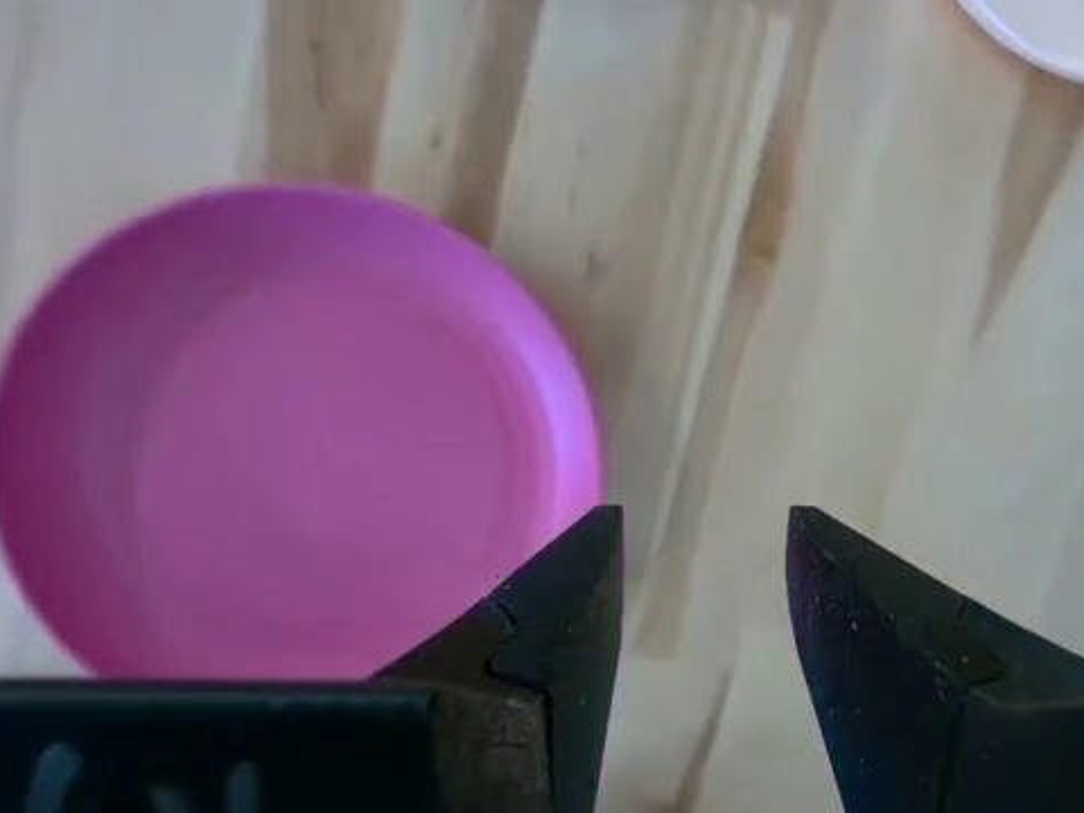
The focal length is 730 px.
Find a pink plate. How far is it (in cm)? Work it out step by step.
Pixel: (294, 439)
Endpoints: (36, 610), (497, 264)
Size in pixels = √((497 - 36)² + (610 - 264)²) = 576 px
True size ≈ 18.9 cm
Depth = focal length × true size / size in pixels = 730 × 18.9 / 576 = 24.0 cm
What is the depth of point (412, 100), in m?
0.25
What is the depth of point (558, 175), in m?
0.26
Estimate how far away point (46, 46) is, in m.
0.23
